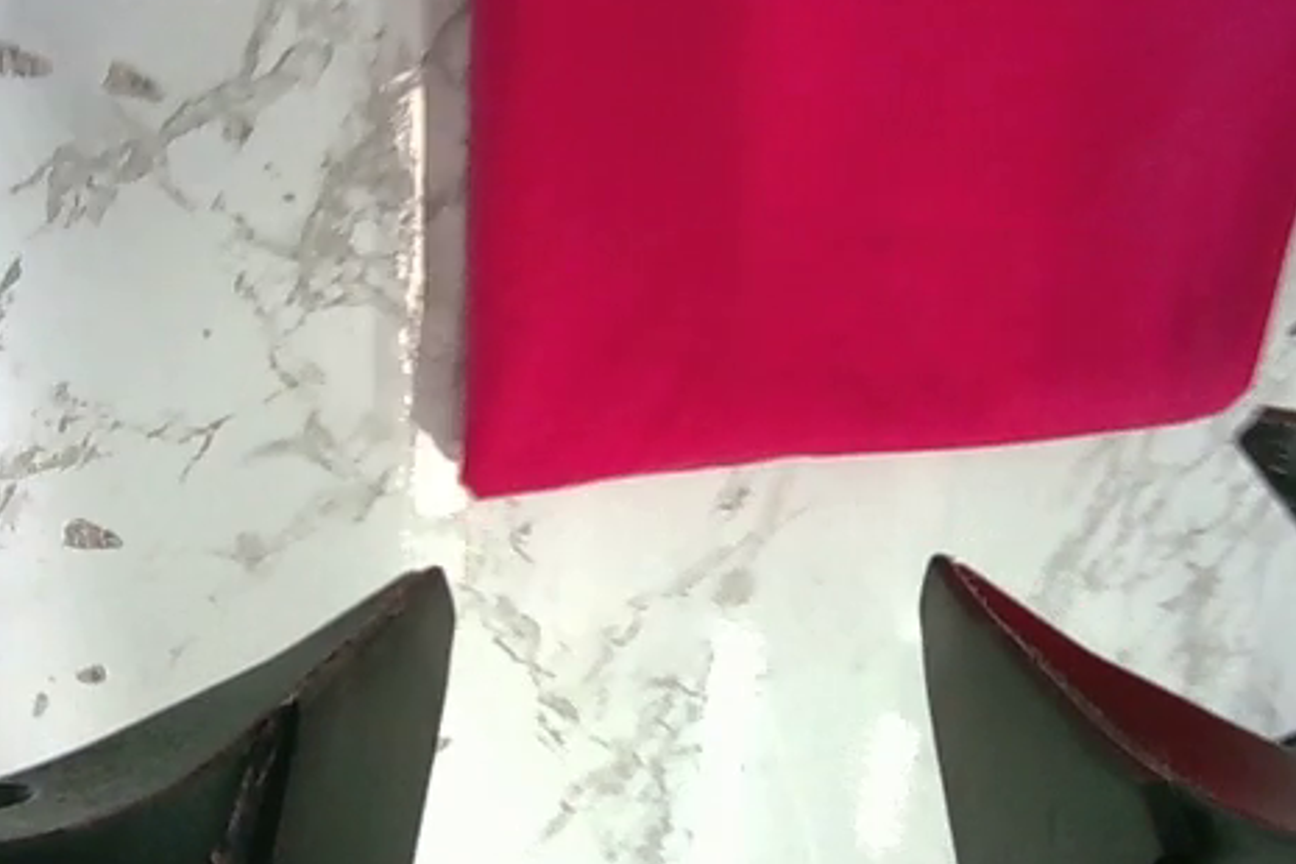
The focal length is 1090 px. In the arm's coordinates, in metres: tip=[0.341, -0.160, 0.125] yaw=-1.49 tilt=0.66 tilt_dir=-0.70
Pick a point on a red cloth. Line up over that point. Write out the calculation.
Red cloth: pixel (896, 104)
Where the gripper would land: (437, 352)
Error right in the image ≈ 0.118 m
Error up in the image ≈ 0.047 m
Image right, in the arm's axes = (cos(yaw), sin(yaw)) = (cos(-1.49), sin(-1.49)) = (0.081, -0.997)
Image up, in the arm's axes = (-sin(yaw), cos(yaw)) = (0.997, 0.081)
Move = error right * image right + error up * image up = 0.118 * (0.081, -0.997) + 0.047 * (0.997, 0.081) = (0.056, -0.114) m
Target = tip + move = (0.341, -0.160) + (0.056, -0.114) = (0.397, -0.274) m
Length of the move = sqrt(0.056^2 + (-0.114)^2) = 0.127 m
Lined up already (within 0.02 m)? 0.127 >= 0.02, so no
